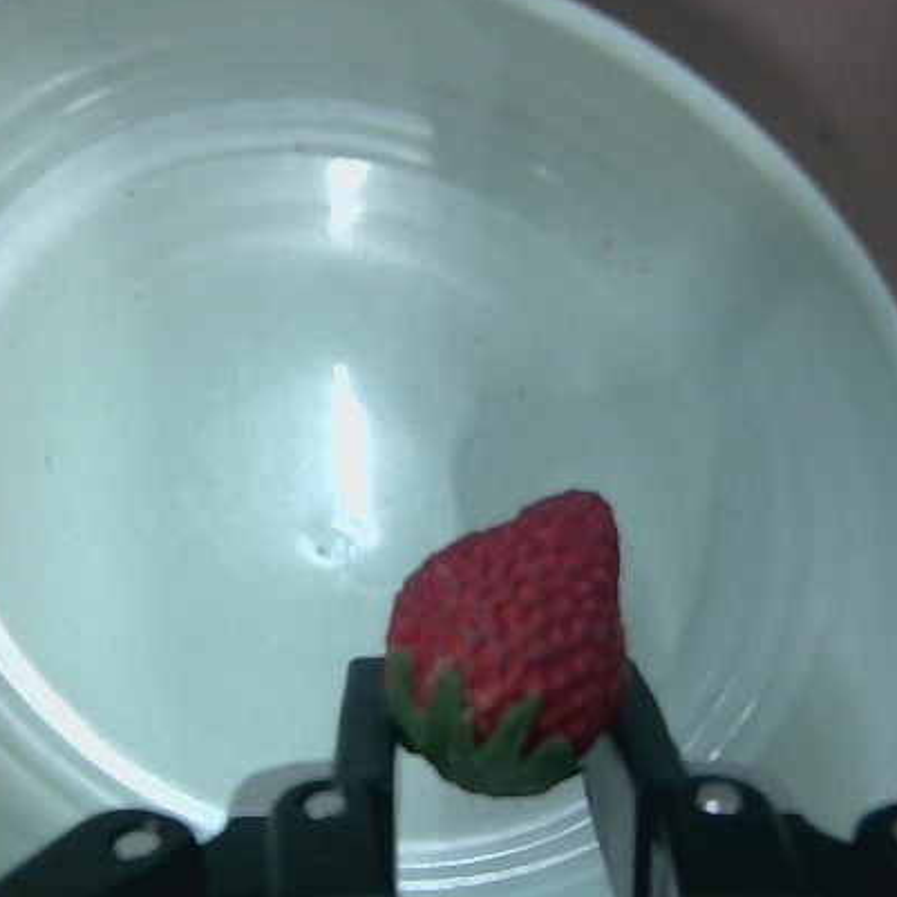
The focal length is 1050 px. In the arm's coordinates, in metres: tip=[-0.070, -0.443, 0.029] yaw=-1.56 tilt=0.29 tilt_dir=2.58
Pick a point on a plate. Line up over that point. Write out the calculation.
Plate: at (186, 282)
Where the gripper would land: (496, 724)
Offset right in the image ≈ -0.053 m
Offset up in the image ≈ 0.059 m
Image right, in the arm's axes = (cos(yaw), sin(yaw)) = (cos(-1.56), sin(-1.56)) = (0.011, -1.000)
Image up, in the arm's axes = (-sin(yaw), cos(yaw)) = (1.000, 0.011)
Move = offset right × image right + offset up × image up = -0.053 × (0.011, -1.000) + 0.059 × (1.000, 0.011) = (0.058, 0.054) m
New position = tip + move = (-0.070, -0.443) + (0.058, 0.054) = (-0.012, -0.389) m
Distance to move = √(0.058² + 0.054²) = 0.079 m
Lined up already (within 0.02 m)? 0.079 ≥ 0.02, so no
